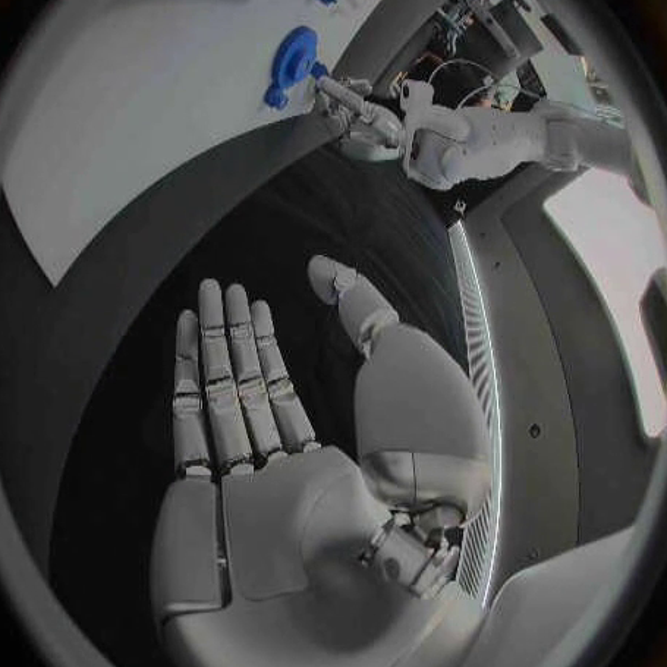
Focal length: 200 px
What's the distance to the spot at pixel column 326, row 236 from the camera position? Around 86.0 cm.
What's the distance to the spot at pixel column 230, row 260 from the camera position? Around 55.4 cm.
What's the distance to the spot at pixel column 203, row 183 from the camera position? Around 16.3 cm.
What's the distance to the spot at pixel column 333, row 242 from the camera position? Around 87.7 cm.
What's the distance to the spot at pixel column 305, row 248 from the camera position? Around 75.9 cm.
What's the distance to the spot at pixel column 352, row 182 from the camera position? Around 122.8 cm.
